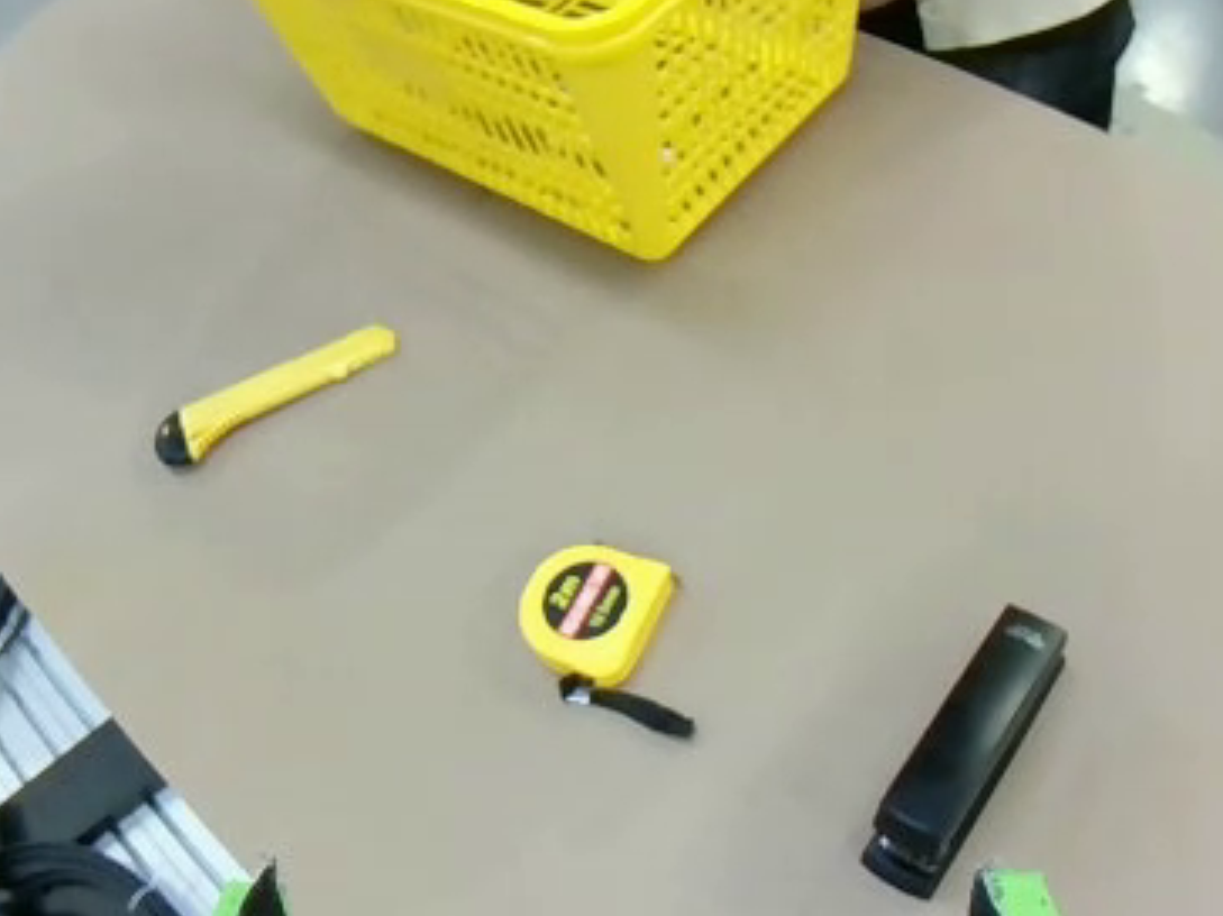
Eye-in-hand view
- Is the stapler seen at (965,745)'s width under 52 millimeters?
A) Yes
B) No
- A
